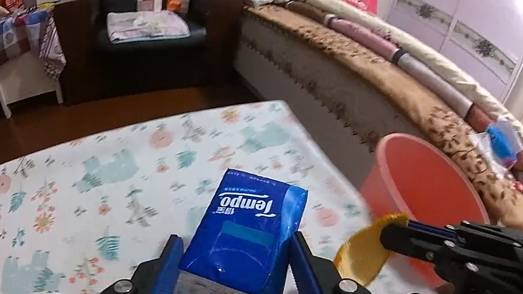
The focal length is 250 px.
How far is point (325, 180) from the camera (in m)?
0.250
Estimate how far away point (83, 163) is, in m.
0.207
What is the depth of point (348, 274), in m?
0.133
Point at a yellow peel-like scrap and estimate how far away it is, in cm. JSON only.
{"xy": [361, 257], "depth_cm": 13.7}
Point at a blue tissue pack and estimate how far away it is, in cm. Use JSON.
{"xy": [236, 253], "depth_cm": 11.2}
